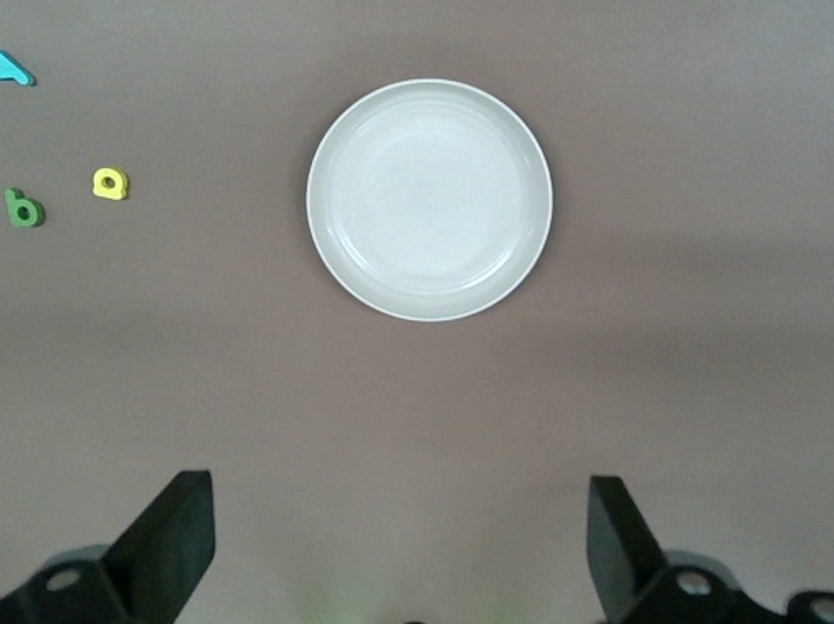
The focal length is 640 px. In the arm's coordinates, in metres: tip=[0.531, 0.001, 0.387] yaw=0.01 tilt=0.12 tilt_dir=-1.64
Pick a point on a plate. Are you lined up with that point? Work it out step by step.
Plate: pixel (428, 200)
Spot straight below the gripper: (435, 222)
Error right in the picture ≈ -0.005 m
Error up in the picture ≈ 0.019 m
Picture right, in the arm's axes = (cos(yaw), sin(yaw)) = (cos(0.01), sin(0.01)) = (1.000, 0.010)
Picture up, in the arm's axes = (-sin(yaw), cos(yaw)) = (-0.010, 1.000)
Move = error right × picture right + error up × picture up = -0.005 × (1.000, 0.010) + 0.019 × (-0.010, 1.000) = (-0.005, 0.019) m
Goal = tip + move = (0.531, 0.001) + (-0.005, 0.019) = (0.526, 0.020) m
Length of the move = √((-0.005)² + 0.019²) = 0.01965 m
Lined up (within 0.02 m)? 0.01965 < 0.02, so yes
